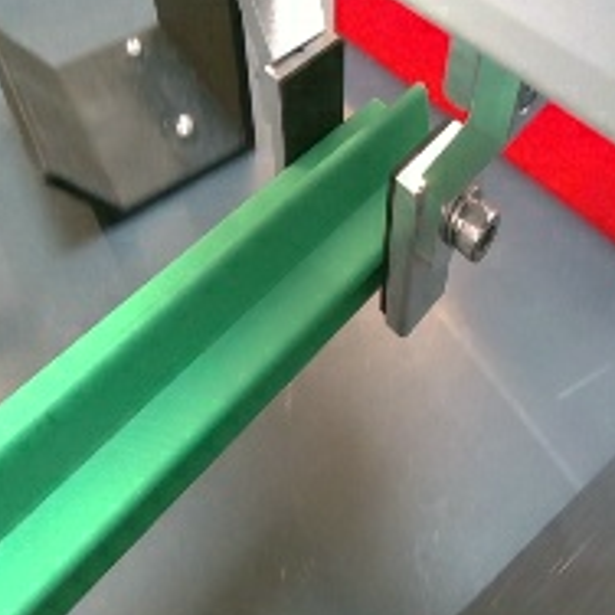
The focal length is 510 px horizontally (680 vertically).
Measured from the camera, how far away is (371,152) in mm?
152

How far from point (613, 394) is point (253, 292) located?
161mm

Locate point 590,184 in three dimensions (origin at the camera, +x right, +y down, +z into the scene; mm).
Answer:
(139, -45, 245)

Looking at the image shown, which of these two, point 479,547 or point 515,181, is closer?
point 479,547

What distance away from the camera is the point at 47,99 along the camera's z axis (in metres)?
0.286

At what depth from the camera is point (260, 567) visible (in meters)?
0.177

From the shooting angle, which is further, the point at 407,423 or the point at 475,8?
the point at 407,423

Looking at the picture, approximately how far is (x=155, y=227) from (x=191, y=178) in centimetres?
2.9

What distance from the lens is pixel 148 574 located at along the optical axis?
179 millimetres

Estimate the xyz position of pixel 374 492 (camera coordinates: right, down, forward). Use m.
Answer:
(0.025, 0.052, 0.189)

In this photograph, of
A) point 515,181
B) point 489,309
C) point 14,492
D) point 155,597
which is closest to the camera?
point 14,492

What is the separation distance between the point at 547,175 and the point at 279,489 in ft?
0.606

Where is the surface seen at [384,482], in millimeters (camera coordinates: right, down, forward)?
(29, 50, 191)

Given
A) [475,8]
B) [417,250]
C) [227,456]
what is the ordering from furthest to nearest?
[227,456]
[417,250]
[475,8]

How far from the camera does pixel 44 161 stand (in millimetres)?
235

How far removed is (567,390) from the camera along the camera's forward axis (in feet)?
0.677

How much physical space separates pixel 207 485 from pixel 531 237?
0.178m

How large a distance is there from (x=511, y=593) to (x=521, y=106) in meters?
0.110

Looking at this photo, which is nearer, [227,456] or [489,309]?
[227,456]

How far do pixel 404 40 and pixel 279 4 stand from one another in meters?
0.186

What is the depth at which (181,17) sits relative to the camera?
0.305 metres

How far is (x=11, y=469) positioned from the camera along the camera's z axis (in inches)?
4.16

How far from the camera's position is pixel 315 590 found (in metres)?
0.172
